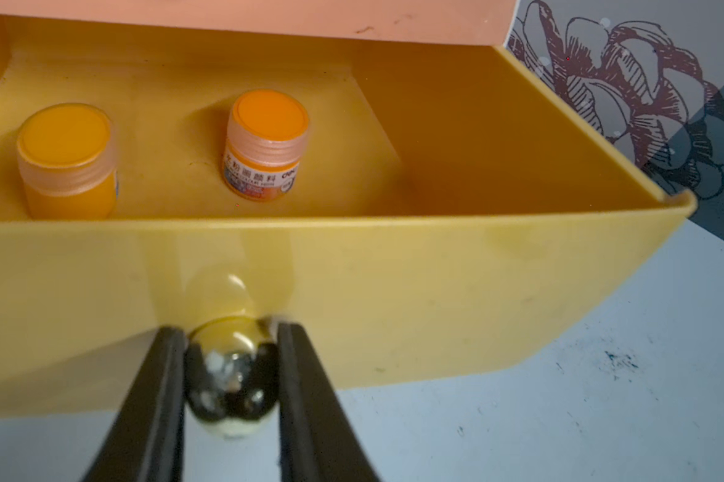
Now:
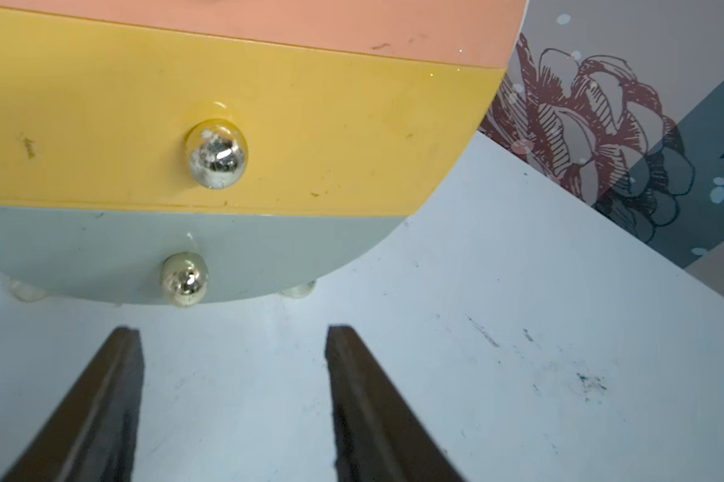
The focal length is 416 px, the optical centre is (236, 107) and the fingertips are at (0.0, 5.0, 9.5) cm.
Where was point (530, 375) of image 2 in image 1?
[553, 353]
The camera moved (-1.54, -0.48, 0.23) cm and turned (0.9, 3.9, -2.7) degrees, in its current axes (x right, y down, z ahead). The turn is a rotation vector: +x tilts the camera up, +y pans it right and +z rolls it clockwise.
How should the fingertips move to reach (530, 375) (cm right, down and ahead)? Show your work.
In image 1: (553, 353)
Lens distortion: small
With the camera's turn undone = (553, 353) rotated by (-0.9, -3.9, 2.7) degrees = (502, 364)
Disparity in x = 502 − 530 = -28 px
Pixels from centre = 502 − 236 = 266 px
Depth = (focal length × move right − pixels from centre × move ahead) ÷ disparity = (416 × (-1.54) − 266 × 0.23) ÷ (-28) = (-640.64 − 61.18) ÷ (-28) = -701.82 ÷ (-28) = 25.1 cm
Right of the camera ≈ 17.8 cm
Down from the camera ≈ 15.2 cm
From the fingertips = (right, down, depth) − fingertips = (17.8, 15.2, 25.1) − (0.0, 5.0, 9.5) = (17.8, 10.2, 15.6) cm
Between the fingers? no
